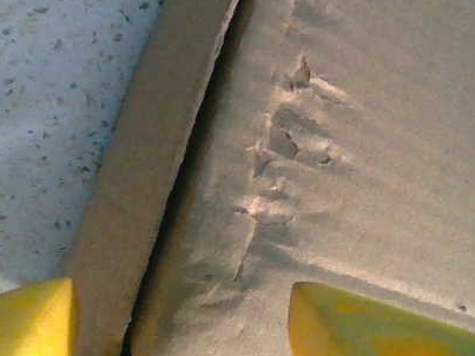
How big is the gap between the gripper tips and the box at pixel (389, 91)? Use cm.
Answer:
Roughly 10.5 cm.
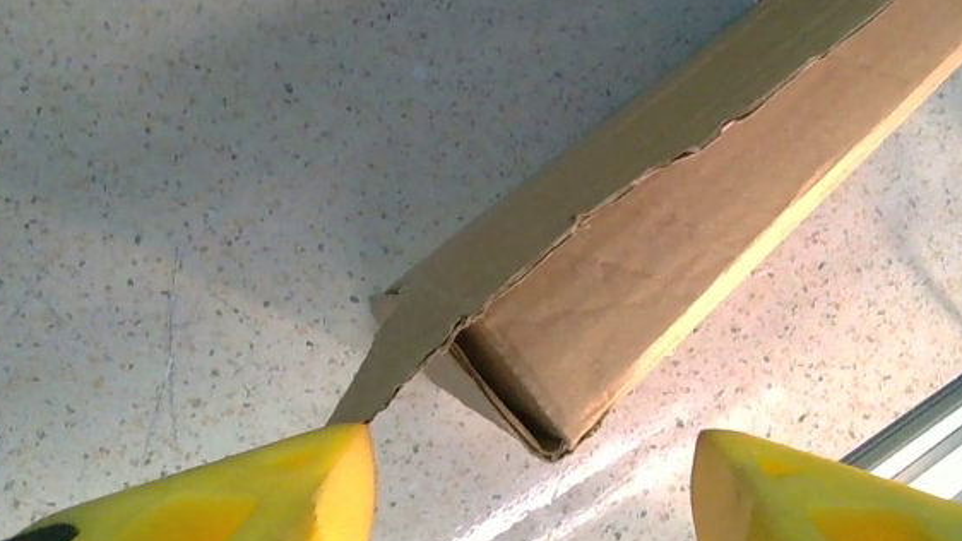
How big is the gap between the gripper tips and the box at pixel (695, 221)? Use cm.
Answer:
Roughly 9.8 cm.
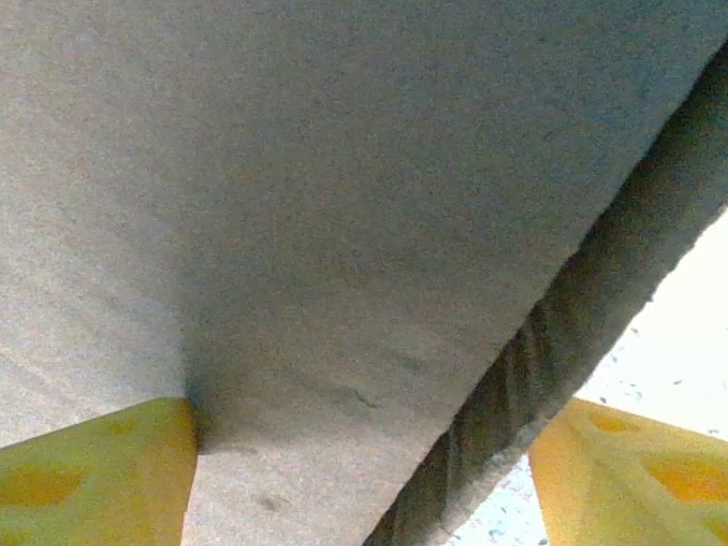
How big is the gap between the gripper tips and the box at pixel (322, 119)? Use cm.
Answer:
Roughly 4.9 cm.
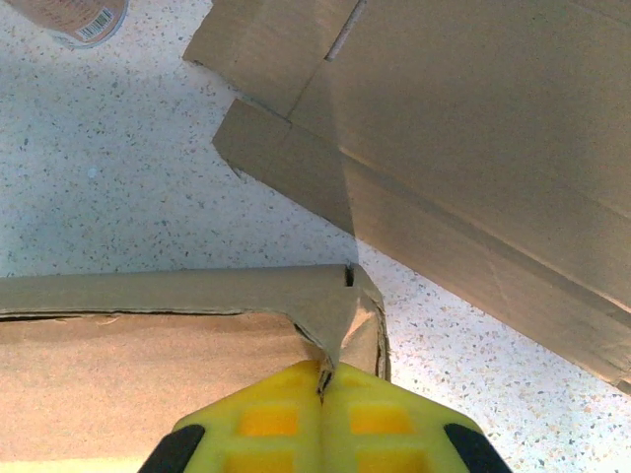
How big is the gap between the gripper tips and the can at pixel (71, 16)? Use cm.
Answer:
Roughly 31.5 cm.
